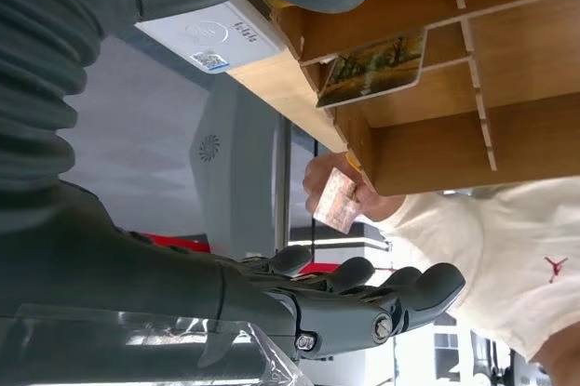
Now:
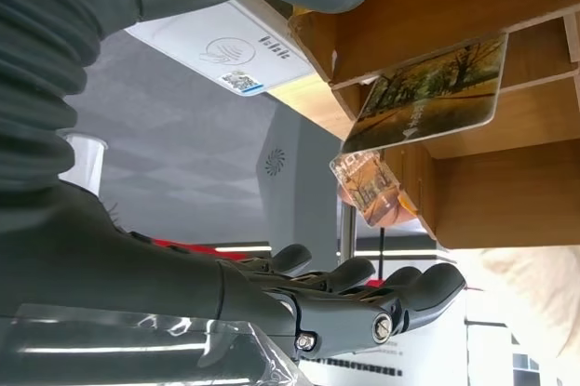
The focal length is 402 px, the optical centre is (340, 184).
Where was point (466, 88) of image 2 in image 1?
[400, 64]
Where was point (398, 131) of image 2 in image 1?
[357, 91]
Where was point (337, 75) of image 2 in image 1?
[305, 55]
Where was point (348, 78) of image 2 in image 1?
[314, 57]
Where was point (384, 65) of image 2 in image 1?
[340, 48]
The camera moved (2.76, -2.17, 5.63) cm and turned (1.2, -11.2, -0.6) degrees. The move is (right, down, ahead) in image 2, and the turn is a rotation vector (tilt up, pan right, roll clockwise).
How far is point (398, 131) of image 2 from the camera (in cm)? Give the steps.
In image 1: (357, 91)
Lens distortion: small
Without the rotation = (357, 91) rotated by (-1.2, 11.2, 0.6) degrees = (438, 98)
Disparity in x = 438 - 398 = 40 px
Pixels from centre = 438 - 340 = 98 px
Depth = (focal length × move right - pixels from centre × move ahead) / disparity = (402 × 2.76 - 98 × 5.63) / 40 = (1109.52 - 551.74) / 40 = 557.78 / 40 = 13.9 cm
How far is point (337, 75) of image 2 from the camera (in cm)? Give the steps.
In image 1: (305, 55)
Lens distortion: small
Without the rotation = (305, 55) rotated by (-1.2, 11.2, 0.6) degrees = (385, 64)
Disparity in x = 385 - 337 = 48 px
Pixels from centre = 385 - 340 = 45 px
Depth = (focal length × move right - pixels from centre × move ahead) / disparity = (402 × 2.76 - 45 × 5.63) / 48 = (1109.52 - 253.35) / 48 = 856.17 / 48 = 17.8 cm
